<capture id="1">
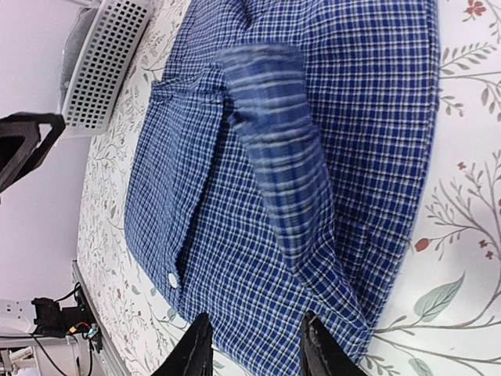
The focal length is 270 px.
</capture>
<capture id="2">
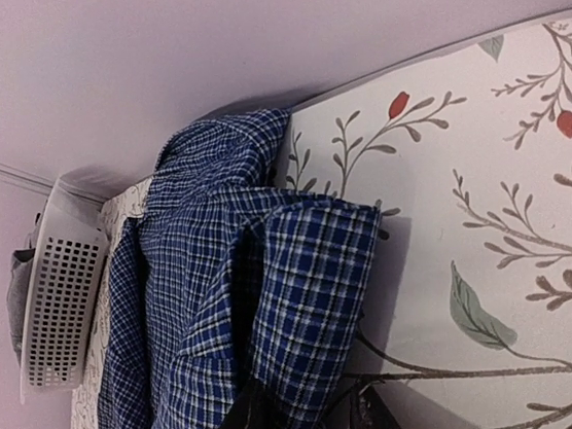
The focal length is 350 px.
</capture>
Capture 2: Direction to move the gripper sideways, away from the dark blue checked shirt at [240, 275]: right.
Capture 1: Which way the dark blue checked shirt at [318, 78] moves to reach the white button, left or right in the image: left.
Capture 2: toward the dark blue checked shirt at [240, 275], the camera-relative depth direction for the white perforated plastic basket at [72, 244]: closer
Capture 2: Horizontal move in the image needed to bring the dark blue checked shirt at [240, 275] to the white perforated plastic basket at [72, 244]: left.
